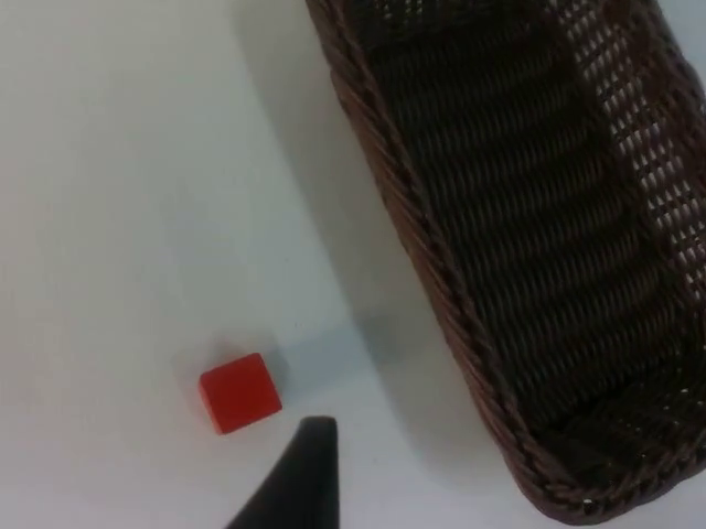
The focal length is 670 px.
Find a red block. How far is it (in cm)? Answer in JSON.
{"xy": [238, 391], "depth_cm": 30.0}
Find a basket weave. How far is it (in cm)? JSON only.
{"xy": [531, 131], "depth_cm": 40.0}
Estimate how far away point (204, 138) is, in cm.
35.9
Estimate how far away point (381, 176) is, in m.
0.316
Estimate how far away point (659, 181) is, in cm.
38.6
